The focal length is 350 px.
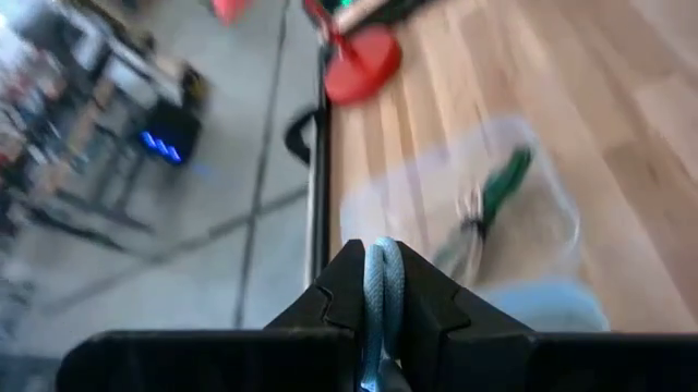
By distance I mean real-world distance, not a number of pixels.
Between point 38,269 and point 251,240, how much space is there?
2506 millimetres

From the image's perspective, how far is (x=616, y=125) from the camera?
325 mm

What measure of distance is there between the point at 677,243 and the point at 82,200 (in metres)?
4.081

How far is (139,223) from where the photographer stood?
358.8 cm

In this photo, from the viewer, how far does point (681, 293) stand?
247 millimetres

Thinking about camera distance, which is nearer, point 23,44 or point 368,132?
point 368,132

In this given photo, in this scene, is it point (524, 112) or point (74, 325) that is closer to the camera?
point (524, 112)

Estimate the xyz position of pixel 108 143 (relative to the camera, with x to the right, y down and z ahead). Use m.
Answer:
(-2.477, -0.572, 3.568)

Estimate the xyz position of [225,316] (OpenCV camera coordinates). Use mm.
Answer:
(-779, 724, 2171)

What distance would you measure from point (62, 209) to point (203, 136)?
57.40 inches

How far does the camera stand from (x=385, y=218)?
1.462 ft

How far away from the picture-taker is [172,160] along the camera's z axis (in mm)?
3755

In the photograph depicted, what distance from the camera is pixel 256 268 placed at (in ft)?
7.229

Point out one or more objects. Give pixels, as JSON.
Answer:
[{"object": "pale cable", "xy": [381, 294]}]

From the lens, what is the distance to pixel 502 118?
0.408 metres

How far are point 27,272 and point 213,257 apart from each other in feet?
7.009

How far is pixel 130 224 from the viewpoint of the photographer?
3.604 metres

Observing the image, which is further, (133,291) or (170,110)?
(170,110)
